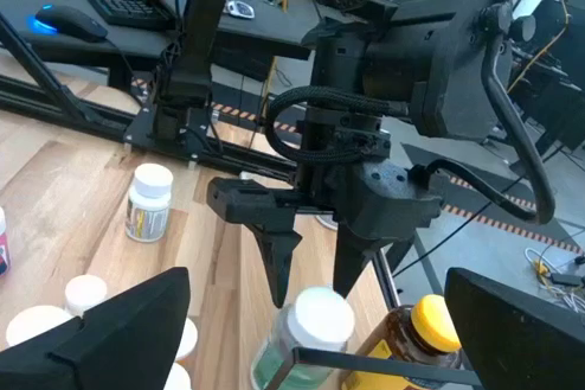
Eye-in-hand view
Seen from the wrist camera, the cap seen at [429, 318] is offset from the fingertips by 10.5 cm to the right.
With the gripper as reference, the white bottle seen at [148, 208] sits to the left.
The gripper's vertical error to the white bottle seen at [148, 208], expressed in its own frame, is 10.0 cm down.
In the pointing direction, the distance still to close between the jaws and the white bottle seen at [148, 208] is 34.7 cm.
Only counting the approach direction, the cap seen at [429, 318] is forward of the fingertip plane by 16.6 cm.
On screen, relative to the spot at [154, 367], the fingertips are higher.
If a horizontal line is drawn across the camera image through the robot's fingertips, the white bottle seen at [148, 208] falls above it.
